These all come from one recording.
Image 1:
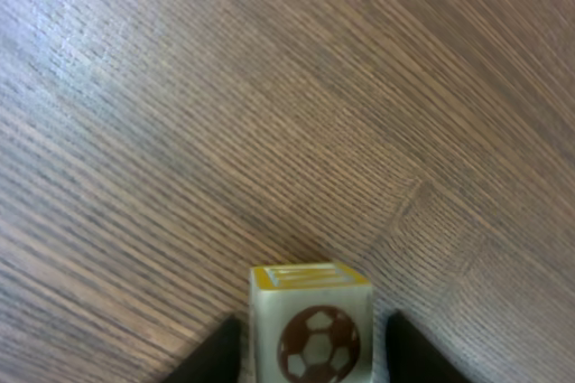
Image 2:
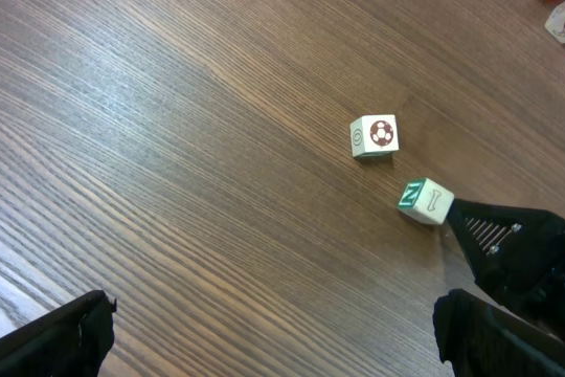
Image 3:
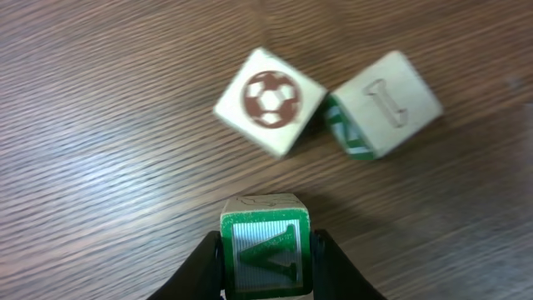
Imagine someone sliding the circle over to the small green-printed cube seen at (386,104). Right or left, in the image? right
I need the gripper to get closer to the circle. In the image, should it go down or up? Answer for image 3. up
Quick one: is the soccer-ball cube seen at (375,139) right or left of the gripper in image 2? right
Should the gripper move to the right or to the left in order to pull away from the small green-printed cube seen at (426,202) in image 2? left
